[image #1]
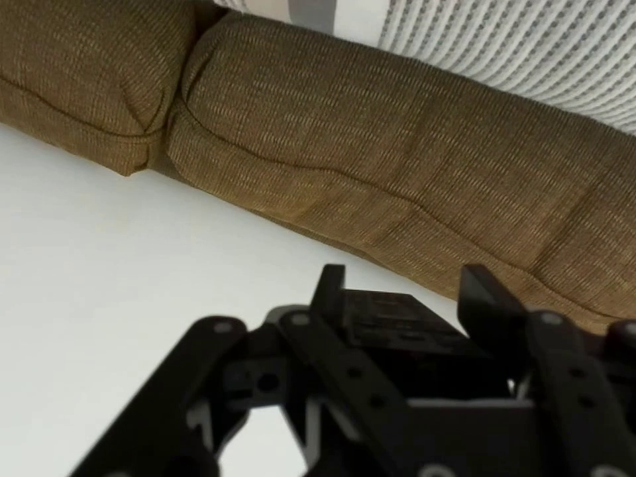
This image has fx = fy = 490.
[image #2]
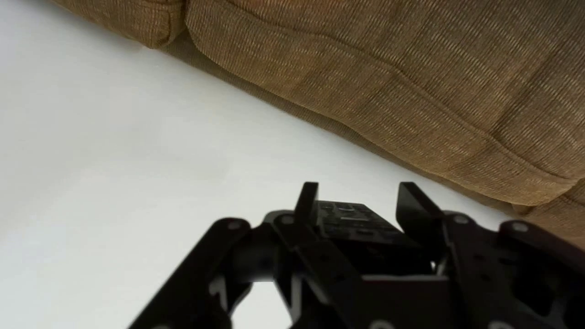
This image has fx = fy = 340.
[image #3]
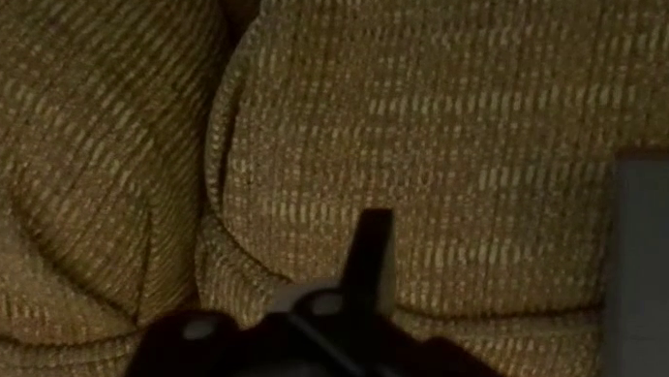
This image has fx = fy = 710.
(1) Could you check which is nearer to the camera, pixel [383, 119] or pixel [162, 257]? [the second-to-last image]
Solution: pixel [383, 119]
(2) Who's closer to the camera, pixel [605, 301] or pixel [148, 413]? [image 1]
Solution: pixel [148, 413]
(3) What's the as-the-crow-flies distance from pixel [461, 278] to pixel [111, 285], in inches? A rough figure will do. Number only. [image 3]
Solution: 5
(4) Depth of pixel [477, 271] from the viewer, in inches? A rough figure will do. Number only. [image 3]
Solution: 8
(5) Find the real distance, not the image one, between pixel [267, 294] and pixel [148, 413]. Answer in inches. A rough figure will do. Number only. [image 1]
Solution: 24
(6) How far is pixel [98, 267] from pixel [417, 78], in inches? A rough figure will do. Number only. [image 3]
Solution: 5
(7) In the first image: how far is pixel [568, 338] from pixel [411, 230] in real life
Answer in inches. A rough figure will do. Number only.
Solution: 15
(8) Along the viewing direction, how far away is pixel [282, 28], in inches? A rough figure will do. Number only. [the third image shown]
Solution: 9
